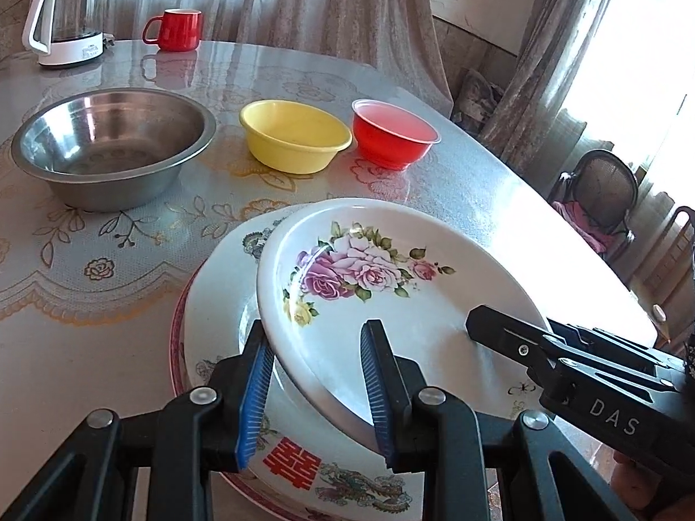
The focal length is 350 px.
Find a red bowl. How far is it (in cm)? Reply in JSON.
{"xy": [391, 136], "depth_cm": 36.1}
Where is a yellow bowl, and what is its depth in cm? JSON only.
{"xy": [312, 131], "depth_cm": 37.7}
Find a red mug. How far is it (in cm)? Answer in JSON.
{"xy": [179, 26], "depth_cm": 56.0}
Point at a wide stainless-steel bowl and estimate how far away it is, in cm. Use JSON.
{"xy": [107, 149], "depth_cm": 27.4}
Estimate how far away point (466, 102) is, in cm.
236.8
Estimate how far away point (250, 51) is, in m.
0.694
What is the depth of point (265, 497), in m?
0.108
